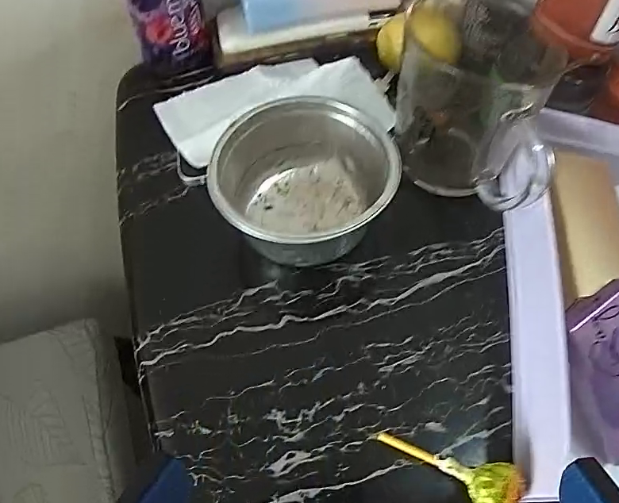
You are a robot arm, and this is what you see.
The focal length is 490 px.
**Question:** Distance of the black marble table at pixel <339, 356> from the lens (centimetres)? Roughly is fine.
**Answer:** roughly 26 centimetres

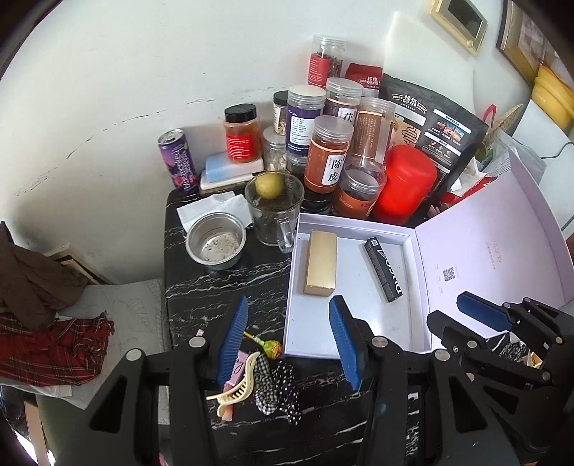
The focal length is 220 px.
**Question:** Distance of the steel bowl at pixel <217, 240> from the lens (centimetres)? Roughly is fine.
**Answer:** roughly 39 centimetres

